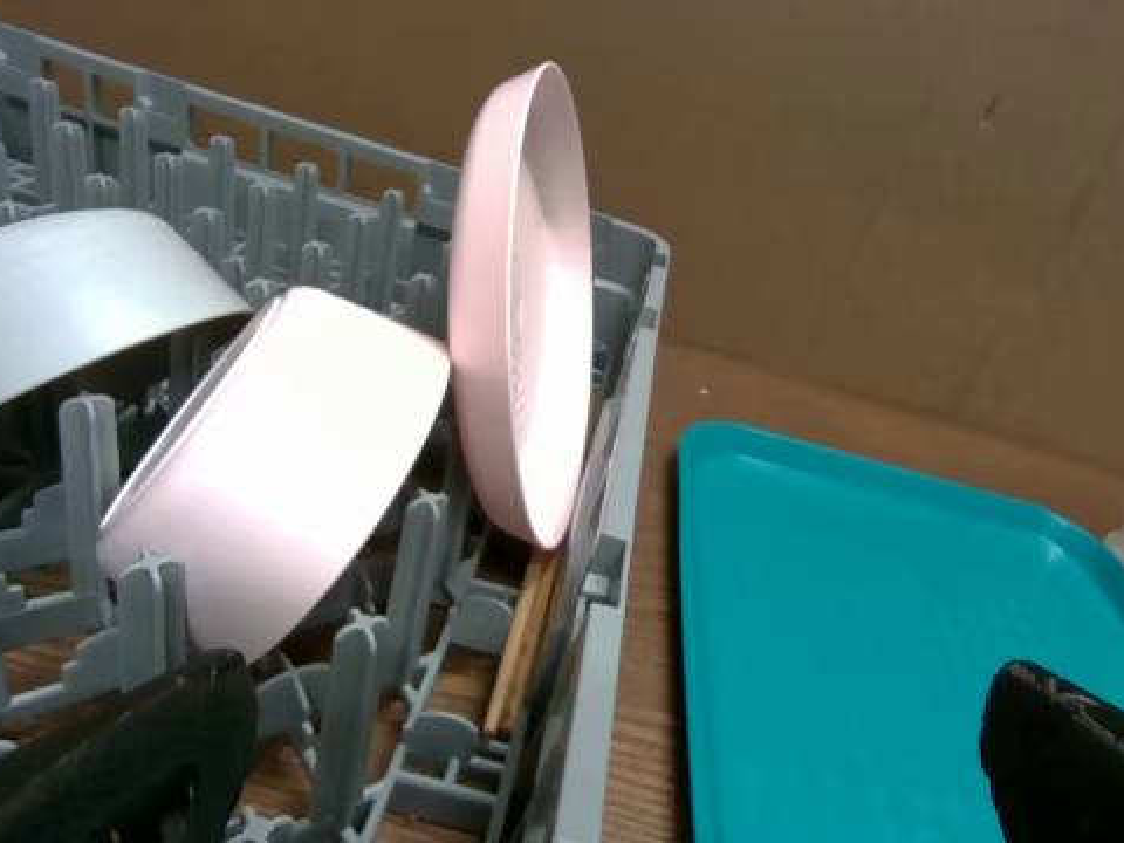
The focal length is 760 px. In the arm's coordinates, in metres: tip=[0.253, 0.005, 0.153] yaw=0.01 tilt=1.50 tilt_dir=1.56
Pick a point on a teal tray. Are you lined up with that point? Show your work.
Teal tray: pixel (879, 577)
Going straight down, the gripper lands: below the picture
Offset right in the picture ≈ 0.198 m
Offset up in the picture ≈ 0.255 m
Picture right, in the arm's axes = (cos(yaw), sin(yaw)) = (cos(0.01), sin(0.01)) = (1.000, 0.010)
Picture up, in the arm's axes = (-sin(yaw), cos(yaw)) = (-0.010, 1.000)
Move = offset right × picture right + offset up × picture up = 0.198 × (1.000, 0.010) + 0.255 × (-0.010, 1.000) = (0.195, 0.257) m
Target = tip + move = (0.253, 0.005) + (0.195, 0.257) = (0.448, 0.262) m
Length of the move = √(0.195² + 0.257²) = 0.323 m
Lined up (within 0.02 m)? 0.323 ≥ 0.02, so no
